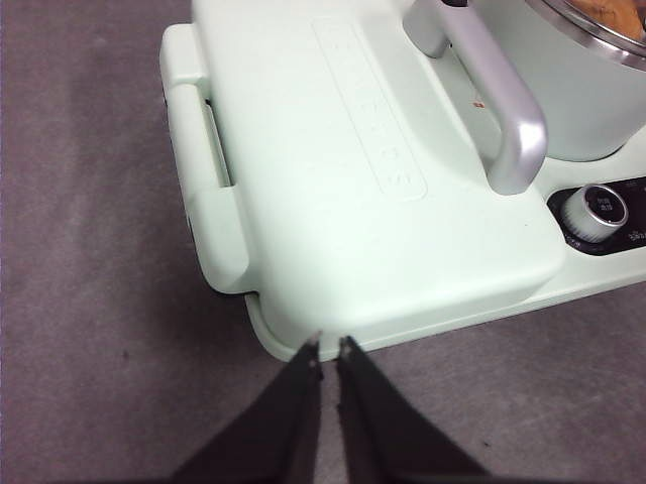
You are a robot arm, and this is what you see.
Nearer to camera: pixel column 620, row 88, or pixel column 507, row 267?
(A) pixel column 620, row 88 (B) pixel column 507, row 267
(B) pixel column 507, row 267
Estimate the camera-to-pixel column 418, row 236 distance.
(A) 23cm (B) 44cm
(A) 23cm
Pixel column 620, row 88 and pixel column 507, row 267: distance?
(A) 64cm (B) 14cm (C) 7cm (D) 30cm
(B) 14cm
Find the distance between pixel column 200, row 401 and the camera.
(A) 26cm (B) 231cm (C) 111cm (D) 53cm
(A) 26cm
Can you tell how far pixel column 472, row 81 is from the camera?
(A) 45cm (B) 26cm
(B) 26cm
